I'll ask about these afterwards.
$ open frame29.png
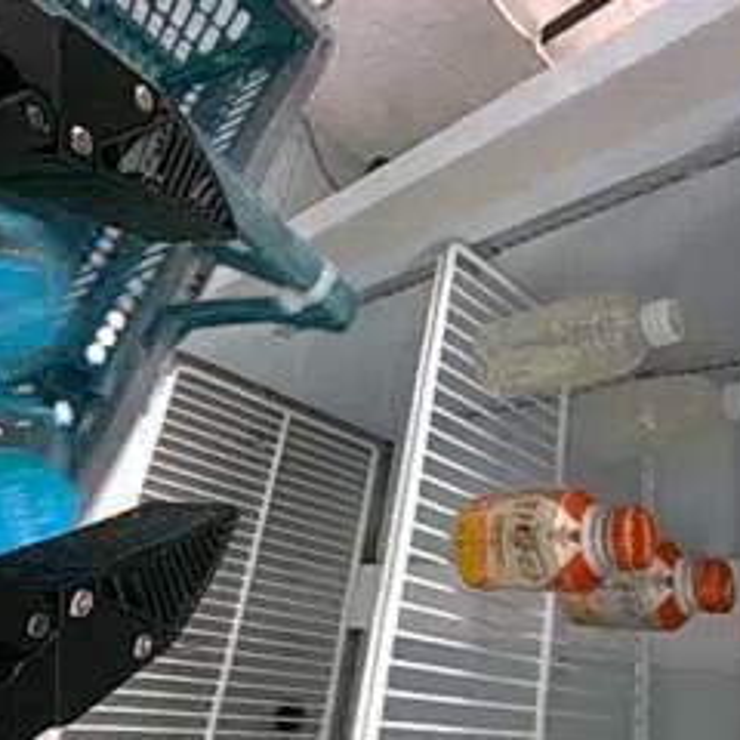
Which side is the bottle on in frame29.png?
right
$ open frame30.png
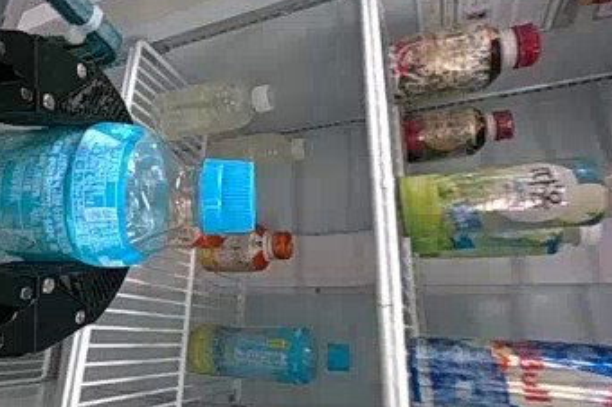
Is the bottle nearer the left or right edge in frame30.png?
left
